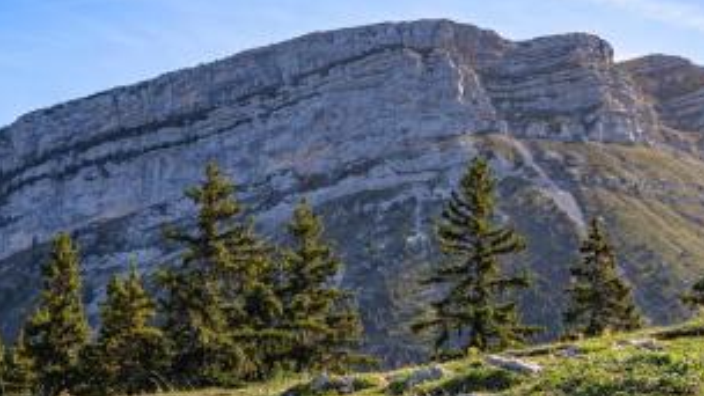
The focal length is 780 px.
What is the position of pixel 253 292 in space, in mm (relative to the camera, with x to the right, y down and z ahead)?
(-5209, 5118, 42293)

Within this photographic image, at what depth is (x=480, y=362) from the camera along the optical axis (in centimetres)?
1652

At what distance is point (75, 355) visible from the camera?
48826 mm

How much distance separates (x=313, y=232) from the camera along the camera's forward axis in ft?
145

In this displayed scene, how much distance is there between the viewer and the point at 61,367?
48.8 m

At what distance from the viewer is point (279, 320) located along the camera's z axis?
41.9 meters

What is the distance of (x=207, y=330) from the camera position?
39.4 m

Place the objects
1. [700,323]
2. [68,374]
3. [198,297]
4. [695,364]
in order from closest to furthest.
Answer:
[695,364] < [700,323] < [198,297] < [68,374]

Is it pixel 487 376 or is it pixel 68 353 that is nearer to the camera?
pixel 487 376

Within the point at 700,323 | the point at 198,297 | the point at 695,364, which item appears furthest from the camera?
the point at 198,297

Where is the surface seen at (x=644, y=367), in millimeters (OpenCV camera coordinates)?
(5420, 3131, 14078)

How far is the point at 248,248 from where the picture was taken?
42342 millimetres

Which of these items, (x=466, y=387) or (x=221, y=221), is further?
(x=221, y=221)

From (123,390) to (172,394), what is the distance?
810 inches

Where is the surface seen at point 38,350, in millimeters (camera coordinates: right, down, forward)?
(-19303, 9476, 49682)

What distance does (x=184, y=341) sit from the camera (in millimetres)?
41843

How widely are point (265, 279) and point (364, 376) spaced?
25443 mm

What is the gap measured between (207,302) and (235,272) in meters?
2.40

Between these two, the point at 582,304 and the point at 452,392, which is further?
the point at 582,304

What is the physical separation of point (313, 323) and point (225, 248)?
19.7ft

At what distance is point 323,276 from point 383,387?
26229 millimetres

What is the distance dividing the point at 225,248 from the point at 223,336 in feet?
15.4

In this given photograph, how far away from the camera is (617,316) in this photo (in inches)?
1724
